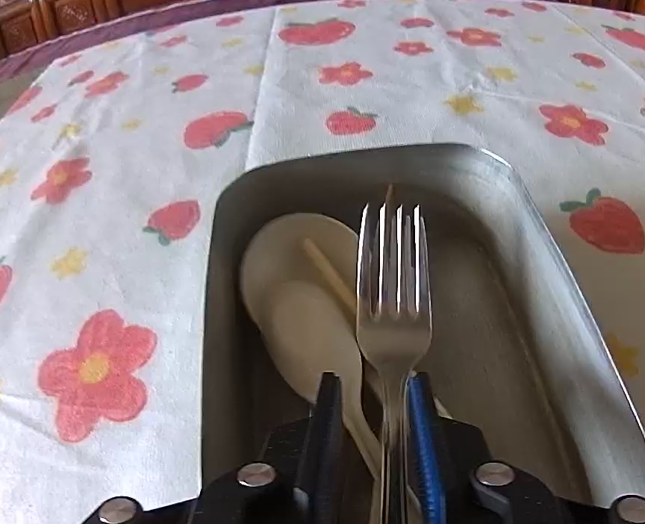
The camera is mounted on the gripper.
real distance the pale chopstick @ (329, 273) to the metal bin @ (564, 273): 3.6 inches
the metal bin @ (564, 273) distance to camera: 5.4 inches
nearest to cam (the pale chopstick @ (329, 273)|point (613, 381)): point (613, 381)
camera depth of the steel fork @ (393, 281): 6.3 inches
additional distance point (219, 64) beyond point (377, 156): 8.4 inches
